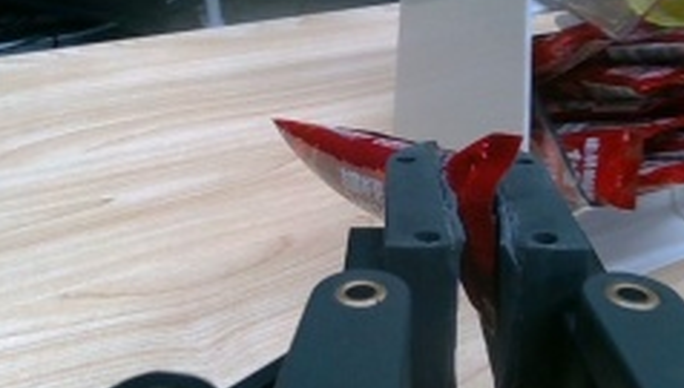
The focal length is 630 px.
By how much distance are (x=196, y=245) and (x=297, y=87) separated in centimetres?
14.8

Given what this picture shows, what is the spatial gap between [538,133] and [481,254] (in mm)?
142

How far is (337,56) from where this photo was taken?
44.2 centimetres

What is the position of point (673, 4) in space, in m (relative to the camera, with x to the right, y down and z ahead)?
(0.101, -0.058, 0.178)

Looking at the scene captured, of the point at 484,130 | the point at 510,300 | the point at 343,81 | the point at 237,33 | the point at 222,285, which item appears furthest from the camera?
the point at 237,33

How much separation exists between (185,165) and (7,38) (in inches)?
64.53

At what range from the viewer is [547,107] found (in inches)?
9.00

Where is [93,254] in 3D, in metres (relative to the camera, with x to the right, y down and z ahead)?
(-0.111, 0.027, 0.294)

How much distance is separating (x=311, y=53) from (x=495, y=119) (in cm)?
23.2

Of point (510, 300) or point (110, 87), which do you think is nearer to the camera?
point (510, 300)

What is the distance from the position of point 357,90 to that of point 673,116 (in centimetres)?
22.9

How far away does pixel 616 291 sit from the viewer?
7.2cm

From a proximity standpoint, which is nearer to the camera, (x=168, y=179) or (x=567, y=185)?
(x=567, y=185)

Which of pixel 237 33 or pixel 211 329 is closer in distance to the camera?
pixel 211 329

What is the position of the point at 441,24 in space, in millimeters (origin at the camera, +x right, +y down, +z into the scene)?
(42, -72, 258)

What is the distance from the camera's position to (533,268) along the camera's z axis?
3.07 inches

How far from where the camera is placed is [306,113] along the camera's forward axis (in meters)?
0.384

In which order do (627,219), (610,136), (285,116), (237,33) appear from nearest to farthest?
(610,136), (627,219), (285,116), (237,33)

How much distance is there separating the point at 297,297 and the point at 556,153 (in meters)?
0.126

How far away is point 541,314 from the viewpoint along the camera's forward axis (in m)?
0.080

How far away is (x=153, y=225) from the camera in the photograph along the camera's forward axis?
0.308 m

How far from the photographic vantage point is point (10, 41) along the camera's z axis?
67.26 inches

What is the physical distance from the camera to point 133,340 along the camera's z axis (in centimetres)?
25.8
